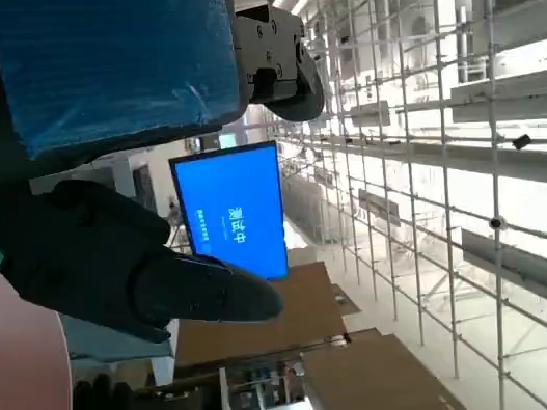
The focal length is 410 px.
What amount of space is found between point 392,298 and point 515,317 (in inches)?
55.93

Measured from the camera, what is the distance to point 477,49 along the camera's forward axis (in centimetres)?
295.6

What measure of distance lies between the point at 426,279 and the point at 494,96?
1.938 metres

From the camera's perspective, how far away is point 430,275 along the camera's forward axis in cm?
404.6

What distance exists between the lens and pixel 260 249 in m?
1.471

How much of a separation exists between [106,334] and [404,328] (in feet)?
12.031

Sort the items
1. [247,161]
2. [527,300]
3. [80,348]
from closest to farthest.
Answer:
1. [80,348]
2. [247,161]
3. [527,300]

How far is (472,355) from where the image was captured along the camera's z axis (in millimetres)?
3455

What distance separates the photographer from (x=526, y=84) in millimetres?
2598

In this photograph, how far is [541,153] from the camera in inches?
101.16

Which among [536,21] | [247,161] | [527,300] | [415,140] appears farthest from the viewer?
[415,140]

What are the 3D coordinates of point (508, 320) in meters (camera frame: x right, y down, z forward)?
(1.797, 0.884, 3.232)

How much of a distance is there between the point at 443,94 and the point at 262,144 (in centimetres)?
260.0

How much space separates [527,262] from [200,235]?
2.545 m

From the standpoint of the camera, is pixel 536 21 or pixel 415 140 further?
pixel 415 140

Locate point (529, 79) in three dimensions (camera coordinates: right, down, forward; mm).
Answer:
(1575, -775, 2568)

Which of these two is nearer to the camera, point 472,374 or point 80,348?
point 80,348

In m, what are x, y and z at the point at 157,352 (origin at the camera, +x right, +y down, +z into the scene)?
(-0.311, 0.394, 1.077)

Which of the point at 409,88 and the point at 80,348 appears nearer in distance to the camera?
the point at 80,348

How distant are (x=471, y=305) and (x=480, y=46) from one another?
2.098 meters

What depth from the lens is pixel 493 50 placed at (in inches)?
110.45

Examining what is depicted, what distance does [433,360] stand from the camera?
370.3 cm

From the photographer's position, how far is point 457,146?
332.4 cm
